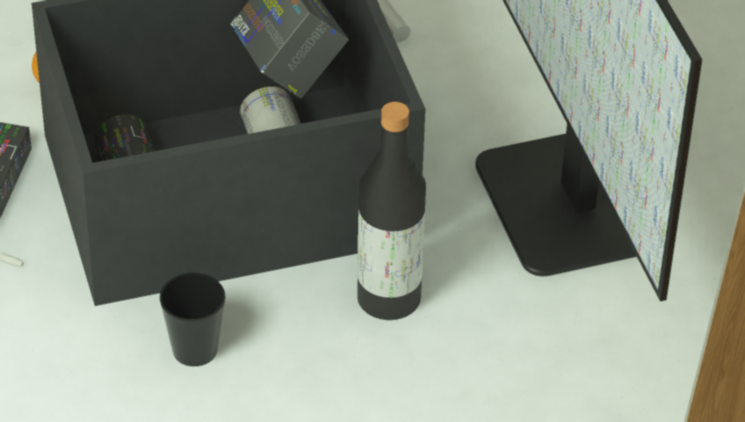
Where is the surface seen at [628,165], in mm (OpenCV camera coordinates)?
(286, -51, 2862)

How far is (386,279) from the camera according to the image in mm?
2954

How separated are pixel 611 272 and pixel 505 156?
0.727 feet

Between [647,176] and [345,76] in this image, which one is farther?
[345,76]

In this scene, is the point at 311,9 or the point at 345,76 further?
the point at 345,76

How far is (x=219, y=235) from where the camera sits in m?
2.987

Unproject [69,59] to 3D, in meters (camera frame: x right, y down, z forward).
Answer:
(-0.368, -0.184, 3.117)

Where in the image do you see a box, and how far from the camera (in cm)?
(290,40), 299.0 cm

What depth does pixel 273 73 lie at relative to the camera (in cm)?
300.3

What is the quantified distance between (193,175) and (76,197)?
0.156 meters

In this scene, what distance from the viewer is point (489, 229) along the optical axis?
3.112 m

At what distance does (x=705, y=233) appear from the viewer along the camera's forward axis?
10.214ft

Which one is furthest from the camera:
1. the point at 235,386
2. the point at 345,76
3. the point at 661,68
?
the point at 345,76

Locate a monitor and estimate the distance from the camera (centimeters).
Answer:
(608,139), 291.2 centimeters

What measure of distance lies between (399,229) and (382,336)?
155 mm

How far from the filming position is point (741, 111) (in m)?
3.266

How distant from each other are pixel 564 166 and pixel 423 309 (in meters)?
0.268

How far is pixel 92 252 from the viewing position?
2.947 m

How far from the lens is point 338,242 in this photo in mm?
3055
